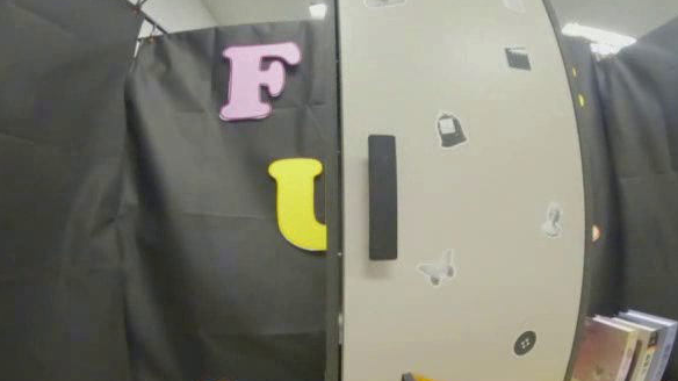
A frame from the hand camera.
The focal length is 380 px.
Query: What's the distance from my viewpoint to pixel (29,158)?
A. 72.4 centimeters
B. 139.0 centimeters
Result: A
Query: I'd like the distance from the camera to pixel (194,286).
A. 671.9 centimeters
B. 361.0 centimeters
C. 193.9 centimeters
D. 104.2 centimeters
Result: D
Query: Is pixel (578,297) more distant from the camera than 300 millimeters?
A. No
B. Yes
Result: B
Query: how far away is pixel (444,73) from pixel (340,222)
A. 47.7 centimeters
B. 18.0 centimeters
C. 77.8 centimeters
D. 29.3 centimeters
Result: D
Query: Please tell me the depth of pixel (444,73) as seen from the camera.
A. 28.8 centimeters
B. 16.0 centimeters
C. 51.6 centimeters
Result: C
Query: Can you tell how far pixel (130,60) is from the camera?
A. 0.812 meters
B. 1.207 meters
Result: B
